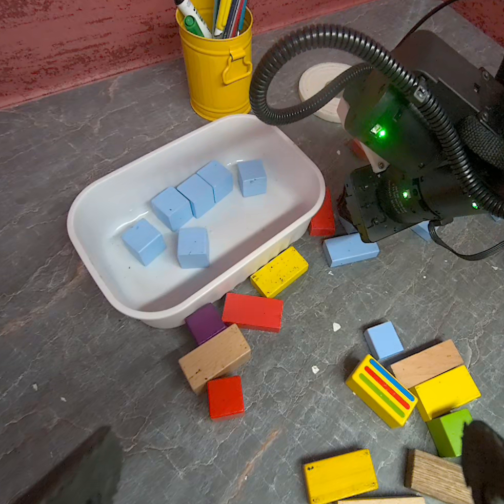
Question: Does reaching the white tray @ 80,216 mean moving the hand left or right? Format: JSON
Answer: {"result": "left"}

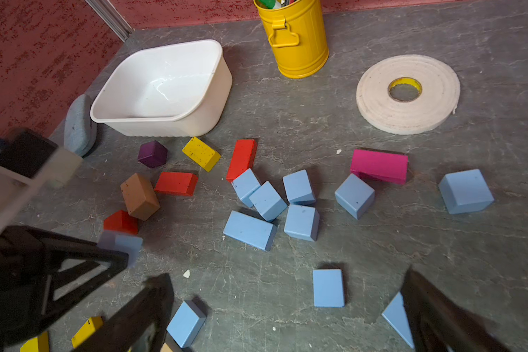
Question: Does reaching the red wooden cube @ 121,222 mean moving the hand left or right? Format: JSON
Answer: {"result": "left"}

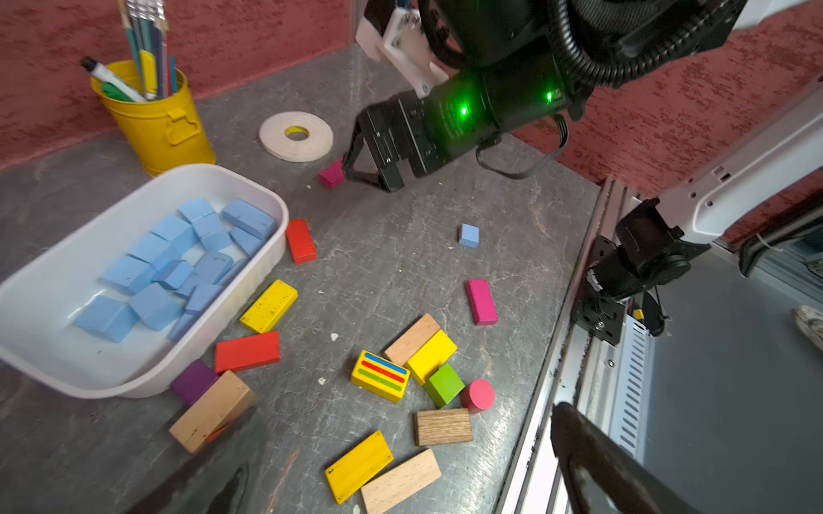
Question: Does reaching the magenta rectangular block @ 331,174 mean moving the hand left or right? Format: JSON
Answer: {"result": "left"}

